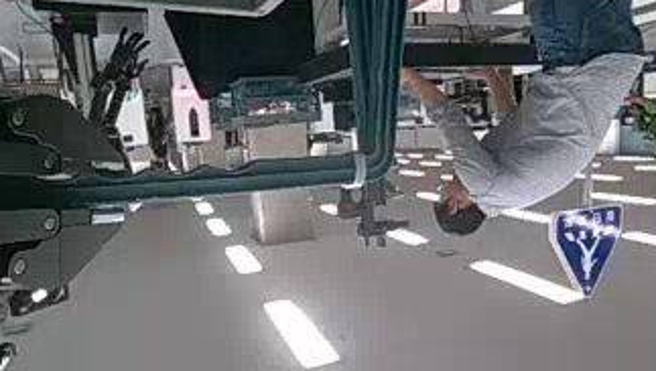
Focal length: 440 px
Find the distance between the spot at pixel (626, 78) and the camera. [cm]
The depth is 151.6cm.
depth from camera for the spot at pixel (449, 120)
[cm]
Somewhere near 165.9cm.
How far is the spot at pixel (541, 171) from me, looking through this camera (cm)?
158.4cm.
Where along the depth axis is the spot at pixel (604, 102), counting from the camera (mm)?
Looks like 1518mm.
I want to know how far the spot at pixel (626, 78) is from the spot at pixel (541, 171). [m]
Around 0.395m.
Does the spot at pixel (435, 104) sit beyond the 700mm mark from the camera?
yes
